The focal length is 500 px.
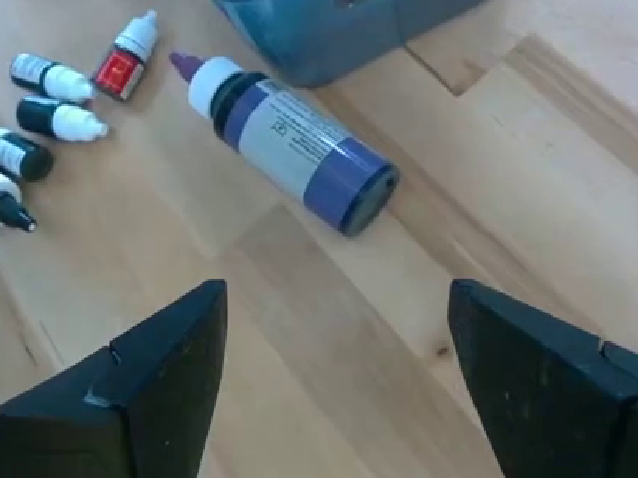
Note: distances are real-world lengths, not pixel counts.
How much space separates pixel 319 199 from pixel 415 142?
2.23 inches

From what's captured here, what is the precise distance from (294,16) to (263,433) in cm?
16.5

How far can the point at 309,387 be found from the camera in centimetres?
21.2

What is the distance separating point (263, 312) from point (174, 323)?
0.464 ft

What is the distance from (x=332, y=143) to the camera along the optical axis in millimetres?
196

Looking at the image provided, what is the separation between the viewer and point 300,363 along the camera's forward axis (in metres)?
0.215

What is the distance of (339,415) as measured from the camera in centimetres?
20.8

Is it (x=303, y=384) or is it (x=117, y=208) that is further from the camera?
(x=117, y=208)

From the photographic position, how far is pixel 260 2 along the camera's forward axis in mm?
166

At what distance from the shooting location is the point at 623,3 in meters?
0.214

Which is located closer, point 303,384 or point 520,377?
point 520,377

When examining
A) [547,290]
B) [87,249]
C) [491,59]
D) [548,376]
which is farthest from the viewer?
[87,249]

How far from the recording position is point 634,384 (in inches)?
2.62

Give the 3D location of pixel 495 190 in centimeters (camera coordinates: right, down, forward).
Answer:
(7.3, -2.0, 21.1)

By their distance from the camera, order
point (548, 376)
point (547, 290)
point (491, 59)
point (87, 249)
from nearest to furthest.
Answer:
point (548, 376), point (547, 290), point (491, 59), point (87, 249)

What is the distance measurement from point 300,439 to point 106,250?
0.419 ft

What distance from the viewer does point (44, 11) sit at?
27.9cm

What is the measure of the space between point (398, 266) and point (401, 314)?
0.065 ft

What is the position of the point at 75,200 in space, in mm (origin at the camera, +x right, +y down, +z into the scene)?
(-124, -19, 252)

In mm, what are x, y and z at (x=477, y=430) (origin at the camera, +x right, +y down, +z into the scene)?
(60, 73, 197)

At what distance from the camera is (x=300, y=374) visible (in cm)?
21.4

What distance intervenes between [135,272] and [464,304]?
175mm
